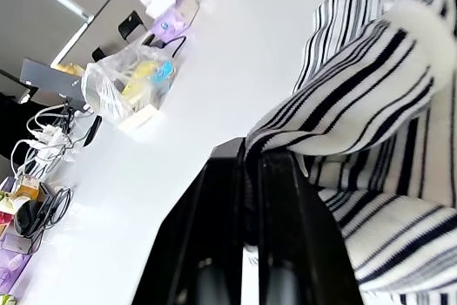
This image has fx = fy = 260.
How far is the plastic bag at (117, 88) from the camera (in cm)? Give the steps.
Real span ≈ 18.9 cm
Edge pixels: (87, 103), (172, 62)
Apparent span = sqrt((172 - 87)^2 + (103 - 62)^2) = 94 px
Distance from the camera = focal length * real span / apparent span = 260 * 18.9 / 94 = 52.3 cm
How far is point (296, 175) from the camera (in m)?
0.071
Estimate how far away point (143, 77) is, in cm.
56.8
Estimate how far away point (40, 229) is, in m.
0.594
